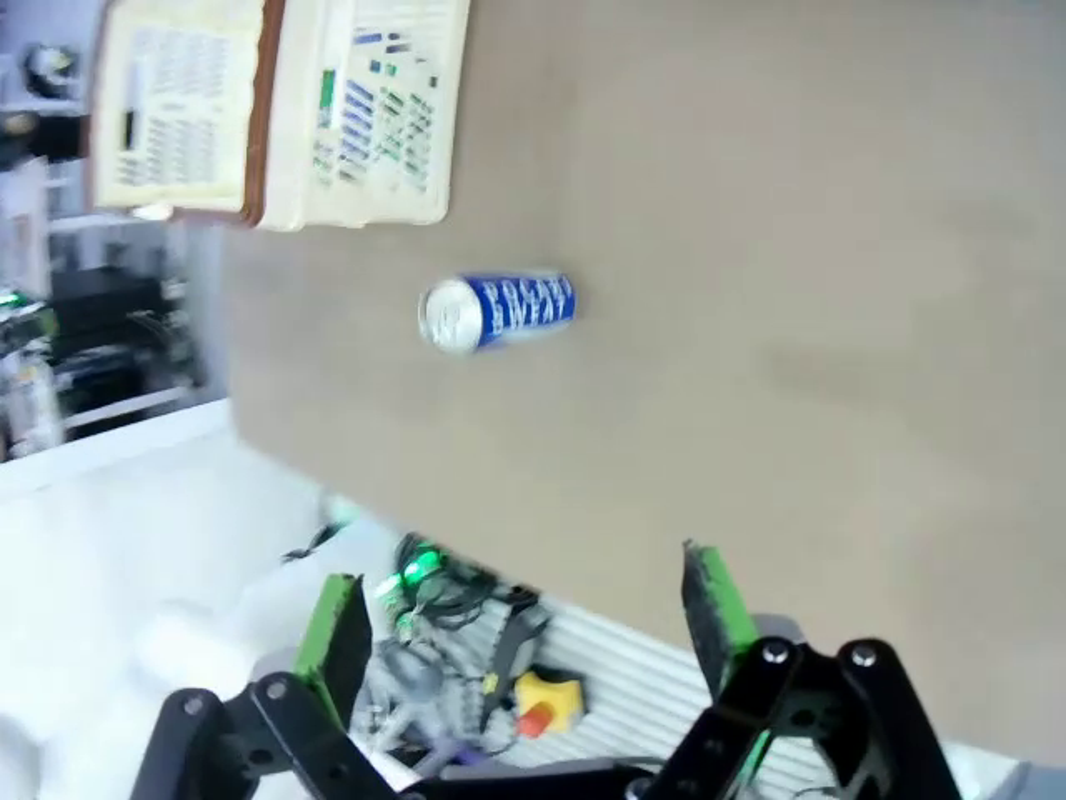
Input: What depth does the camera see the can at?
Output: 36.8 cm or so.
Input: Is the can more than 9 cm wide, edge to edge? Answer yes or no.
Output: No
